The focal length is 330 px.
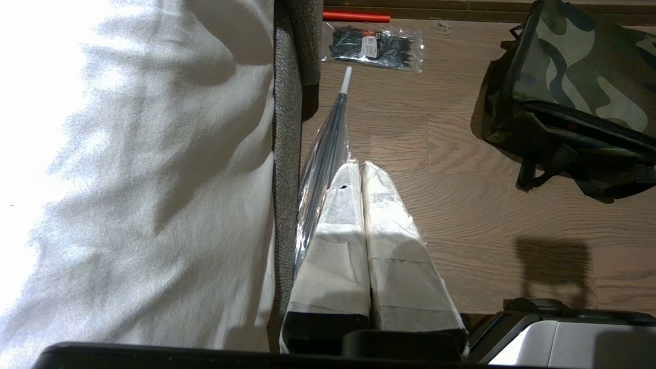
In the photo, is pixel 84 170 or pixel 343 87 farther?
pixel 343 87

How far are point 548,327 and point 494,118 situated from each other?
42.0 cm

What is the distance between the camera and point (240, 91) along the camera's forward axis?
0.24 meters

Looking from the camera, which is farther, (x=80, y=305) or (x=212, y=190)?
(x=212, y=190)

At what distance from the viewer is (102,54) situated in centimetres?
13.1

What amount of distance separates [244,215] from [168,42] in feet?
0.41

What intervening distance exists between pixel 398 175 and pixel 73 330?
24.81 inches

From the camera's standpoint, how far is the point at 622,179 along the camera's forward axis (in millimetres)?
607

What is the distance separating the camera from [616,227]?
65.5cm

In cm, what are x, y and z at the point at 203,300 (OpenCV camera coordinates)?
(-6.9, 6.0, 18.2)

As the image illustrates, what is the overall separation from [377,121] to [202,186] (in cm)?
57.8

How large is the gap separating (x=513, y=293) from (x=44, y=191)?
0.72 m

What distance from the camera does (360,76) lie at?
29.28 inches

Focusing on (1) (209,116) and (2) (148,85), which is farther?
(1) (209,116)

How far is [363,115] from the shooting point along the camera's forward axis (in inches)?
28.47

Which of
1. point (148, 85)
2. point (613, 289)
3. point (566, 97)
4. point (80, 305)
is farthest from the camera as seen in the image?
point (613, 289)

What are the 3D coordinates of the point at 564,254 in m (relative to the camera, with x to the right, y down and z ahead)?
(0.465, 0.127, 0.646)

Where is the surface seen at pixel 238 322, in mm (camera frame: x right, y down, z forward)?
(-60, 88, 222)

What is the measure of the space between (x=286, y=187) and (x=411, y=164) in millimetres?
358

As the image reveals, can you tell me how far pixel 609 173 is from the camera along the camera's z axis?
0.62m

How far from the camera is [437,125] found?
0.71m

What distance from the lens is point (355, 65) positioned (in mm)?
749

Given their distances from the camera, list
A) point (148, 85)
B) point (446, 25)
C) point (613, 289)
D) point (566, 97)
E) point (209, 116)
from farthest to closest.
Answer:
point (446, 25), point (613, 289), point (566, 97), point (209, 116), point (148, 85)
